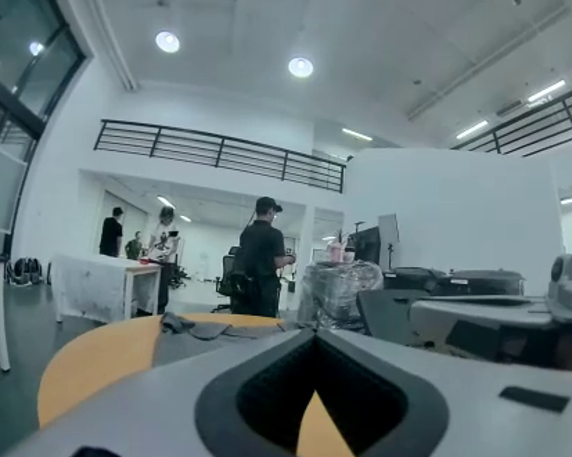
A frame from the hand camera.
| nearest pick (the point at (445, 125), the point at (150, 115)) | The point at (150, 115). |
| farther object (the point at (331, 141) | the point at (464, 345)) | The point at (331, 141). |
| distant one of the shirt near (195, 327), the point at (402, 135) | The point at (402, 135). |
